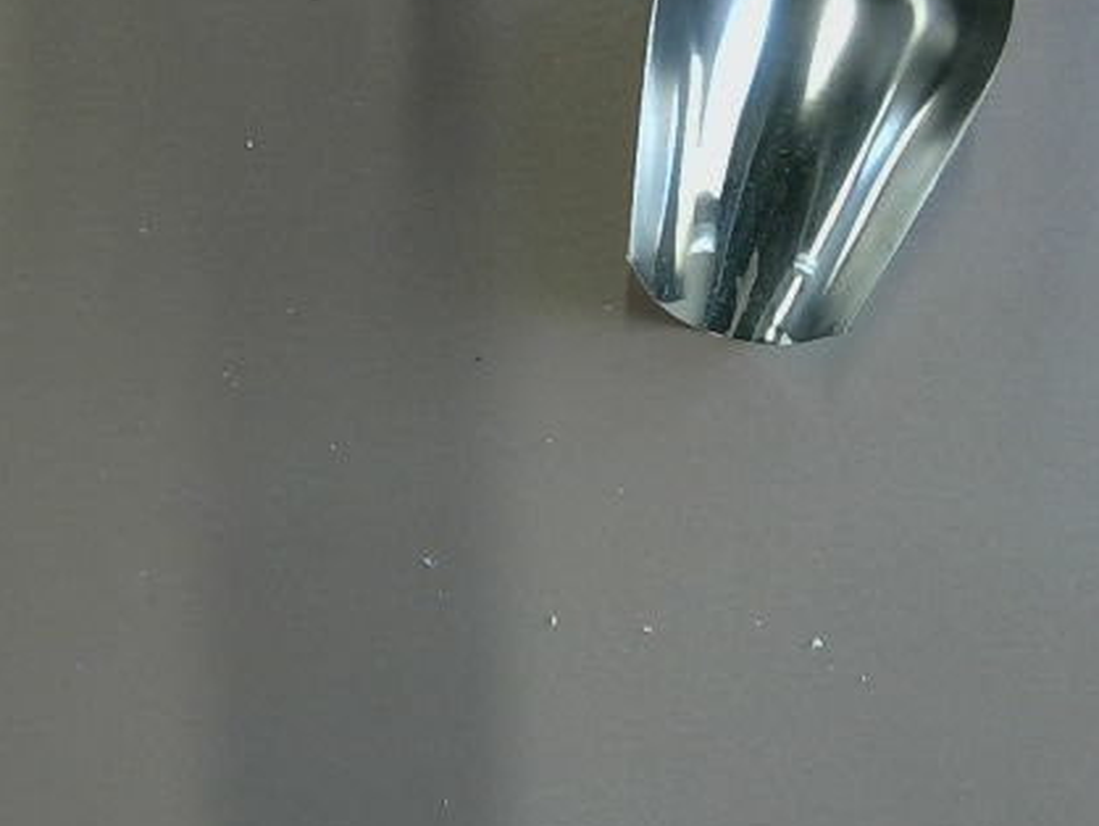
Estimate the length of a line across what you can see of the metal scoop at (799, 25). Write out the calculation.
True size: about 9.4 cm
Endpoints: (655, 1), (997, 58)
Size in the image = sqrt((997 - 655)^2 + (58 - 1)^2) = 347 px
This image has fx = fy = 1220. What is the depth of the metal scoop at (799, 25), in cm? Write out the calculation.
Depth = focal length * true size / size in the image = 1220 * 9.4 / 347 = 33.0 cm
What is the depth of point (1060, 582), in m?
0.37
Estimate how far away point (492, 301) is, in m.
0.37
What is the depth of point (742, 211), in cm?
35.1
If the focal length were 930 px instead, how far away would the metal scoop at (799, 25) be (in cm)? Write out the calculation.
Depth = focal length * true size / size in the image = 930 * 9.4 / 347 = 25.2 cm
